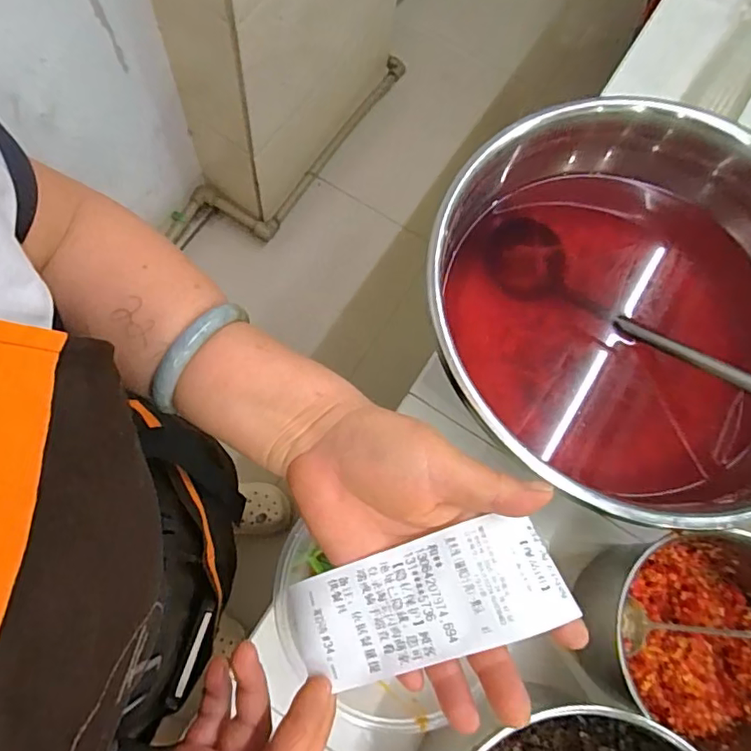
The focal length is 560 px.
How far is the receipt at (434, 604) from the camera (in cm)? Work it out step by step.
Edge pixels: (297, 647), (553, 562)
Actual span ≈ 13.2 cm
Span in pixels = √((553 - 297)² + (647 - 562)²) = 270 px
Depth = focal length × actual span / span in pixels = 560 × 13.2 / 270 = 27.4 cm
